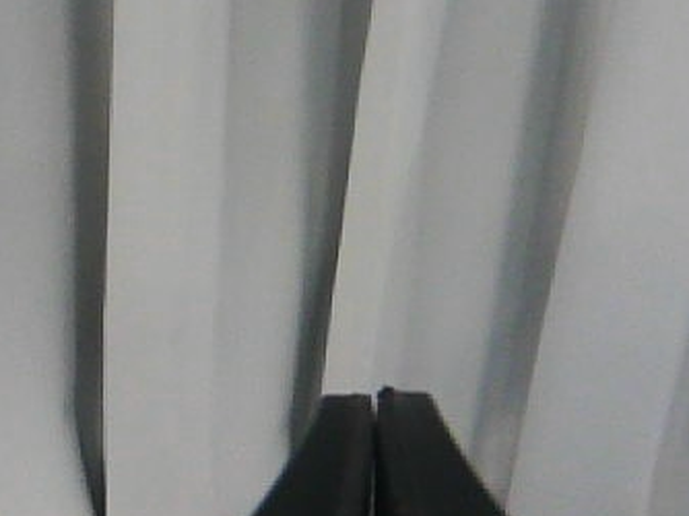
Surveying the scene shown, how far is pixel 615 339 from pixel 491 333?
75mm

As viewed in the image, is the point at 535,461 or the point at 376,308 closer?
the point at 376,308

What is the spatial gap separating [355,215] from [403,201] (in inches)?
1.15

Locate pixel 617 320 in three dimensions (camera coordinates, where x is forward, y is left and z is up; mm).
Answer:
(534, -144, -33)

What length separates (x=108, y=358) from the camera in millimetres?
589

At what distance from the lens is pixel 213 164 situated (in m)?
0.51

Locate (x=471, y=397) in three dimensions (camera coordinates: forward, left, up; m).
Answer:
(0.604, -0.075, -0.082)

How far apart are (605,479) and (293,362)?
19.1cm

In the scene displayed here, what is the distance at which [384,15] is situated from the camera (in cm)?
47.5

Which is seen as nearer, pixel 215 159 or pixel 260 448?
pixel 215 159

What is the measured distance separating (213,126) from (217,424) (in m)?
0.19

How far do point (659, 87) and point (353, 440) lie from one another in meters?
0.42

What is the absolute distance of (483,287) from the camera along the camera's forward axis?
1.855 ft

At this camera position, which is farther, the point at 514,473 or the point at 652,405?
the point at 514,473

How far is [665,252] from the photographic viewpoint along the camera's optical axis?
512 mm

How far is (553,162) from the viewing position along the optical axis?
536 mm

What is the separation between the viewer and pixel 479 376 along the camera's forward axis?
59.8 centimetres

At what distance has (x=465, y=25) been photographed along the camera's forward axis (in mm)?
483

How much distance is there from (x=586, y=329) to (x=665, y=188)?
89mm

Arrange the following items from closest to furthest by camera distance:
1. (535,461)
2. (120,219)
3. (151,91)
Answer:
(151,91), (120,219), (535,461)

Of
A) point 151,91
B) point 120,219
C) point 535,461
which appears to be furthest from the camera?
point 535,461

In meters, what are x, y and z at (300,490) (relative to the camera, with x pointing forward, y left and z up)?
(0.091, 0.004, -0.020)

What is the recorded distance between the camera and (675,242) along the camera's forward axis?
0.51 m
